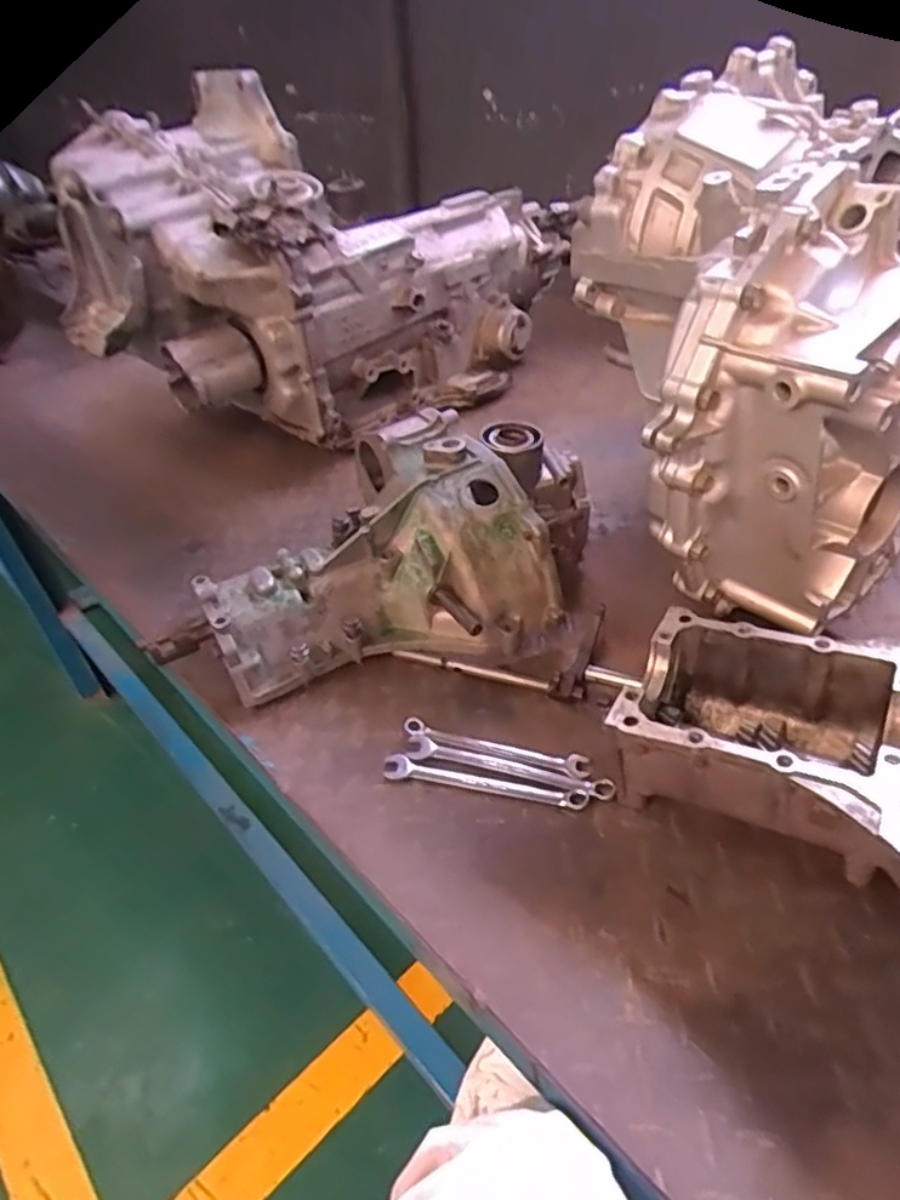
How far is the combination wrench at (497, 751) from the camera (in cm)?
60.1
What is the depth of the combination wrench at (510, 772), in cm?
58.4
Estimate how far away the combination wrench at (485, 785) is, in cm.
57.4
